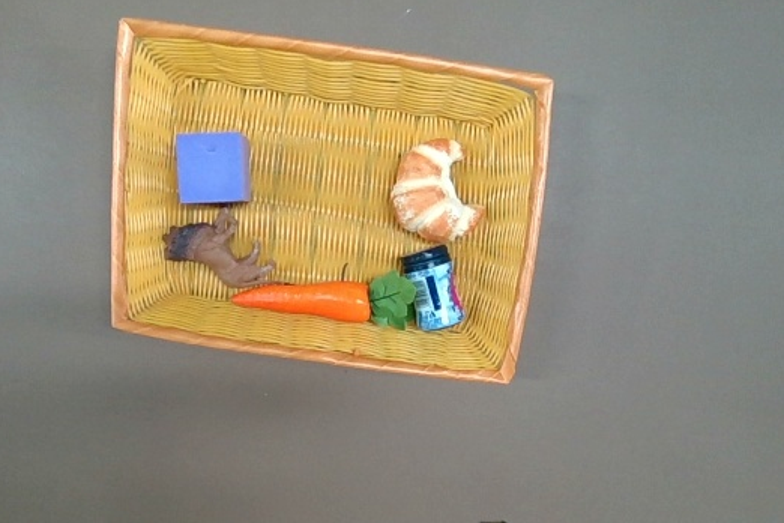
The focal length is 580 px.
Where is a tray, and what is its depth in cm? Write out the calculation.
Position in the image: (526, 229)
Edges: (113, 174), (537, 232)
Apparent span = sqrt((537 - 113)^2 + (232 - 174)^2) = 428 px
Physical span: about 39.1 cm
Distance from the camera = focal length * physical span / apparent span = 580 * 39.1 / 428 = 53.0 cm
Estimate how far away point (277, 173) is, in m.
0.587
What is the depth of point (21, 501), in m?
0.645
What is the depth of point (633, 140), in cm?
58.0
